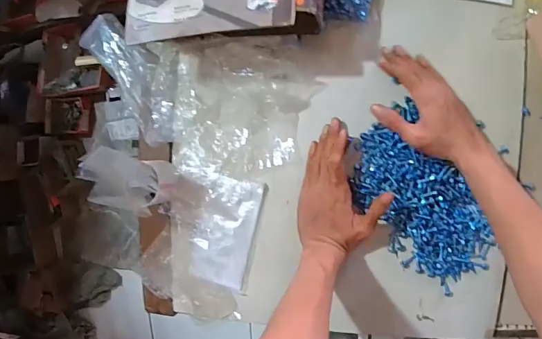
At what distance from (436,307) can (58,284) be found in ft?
4.958

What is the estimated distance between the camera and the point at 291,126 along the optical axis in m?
0.558

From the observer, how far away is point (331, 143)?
1.699ft

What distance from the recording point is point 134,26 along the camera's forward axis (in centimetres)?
48.5

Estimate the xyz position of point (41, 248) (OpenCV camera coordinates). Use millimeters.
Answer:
(-937, 271, 1519)

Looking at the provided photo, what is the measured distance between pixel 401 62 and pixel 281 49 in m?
0.153

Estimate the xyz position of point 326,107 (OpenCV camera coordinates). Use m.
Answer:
(0.069, -0.080, 0.542)

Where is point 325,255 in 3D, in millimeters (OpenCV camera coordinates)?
(64, 101, 490)

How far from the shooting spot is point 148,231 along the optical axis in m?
0.599

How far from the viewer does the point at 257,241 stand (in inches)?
22.59

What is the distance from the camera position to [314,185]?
51.9cm

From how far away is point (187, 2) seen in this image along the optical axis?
1.529 feet

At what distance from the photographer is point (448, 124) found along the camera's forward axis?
0.445 meters

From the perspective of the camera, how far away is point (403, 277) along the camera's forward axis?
1.733ft

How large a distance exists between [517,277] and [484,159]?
13.8 cm
